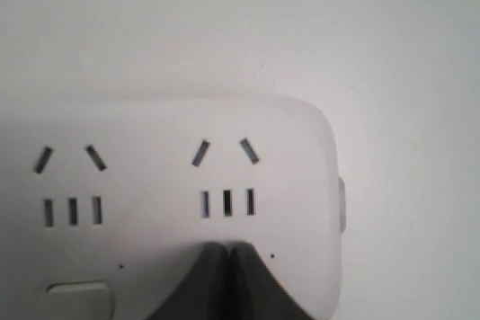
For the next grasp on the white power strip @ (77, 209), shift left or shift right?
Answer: Left.
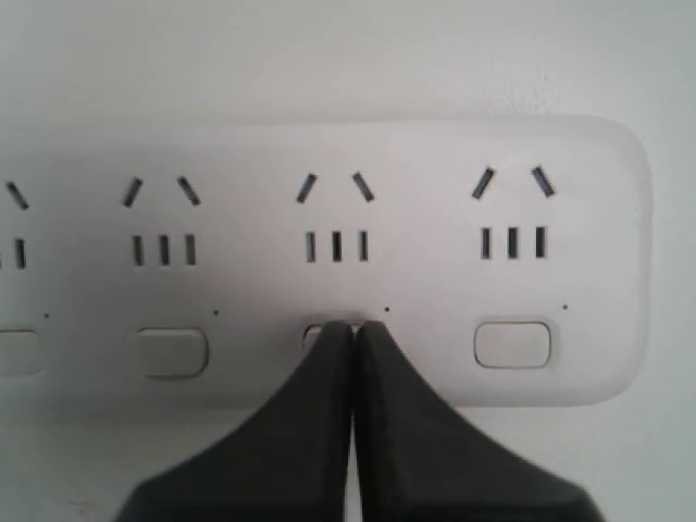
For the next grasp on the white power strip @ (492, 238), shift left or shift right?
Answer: Right.
